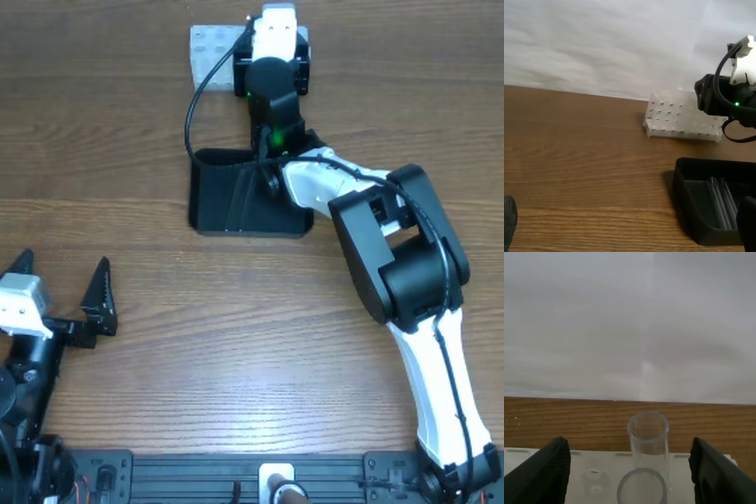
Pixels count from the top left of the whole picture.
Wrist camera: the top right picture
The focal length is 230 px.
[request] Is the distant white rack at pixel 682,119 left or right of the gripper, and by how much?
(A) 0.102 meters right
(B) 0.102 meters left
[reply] A
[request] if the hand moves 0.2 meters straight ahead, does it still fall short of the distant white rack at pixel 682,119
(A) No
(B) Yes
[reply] B
